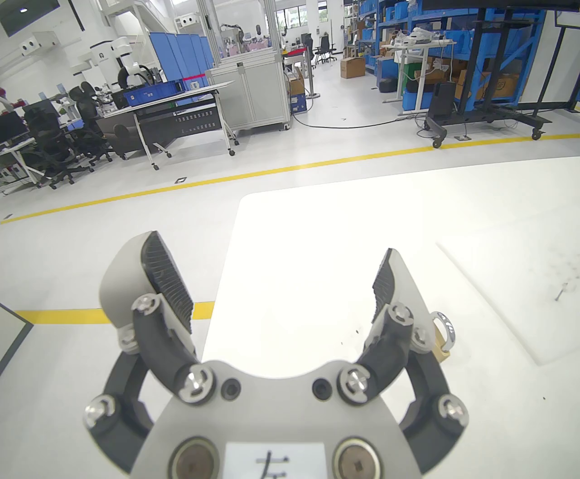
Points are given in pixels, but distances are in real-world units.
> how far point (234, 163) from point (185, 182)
0.58m.
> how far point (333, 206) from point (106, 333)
1.44m.
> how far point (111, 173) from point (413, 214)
3.91m.
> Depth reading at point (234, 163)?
2.50m.
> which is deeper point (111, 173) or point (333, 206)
Point (111, 173).
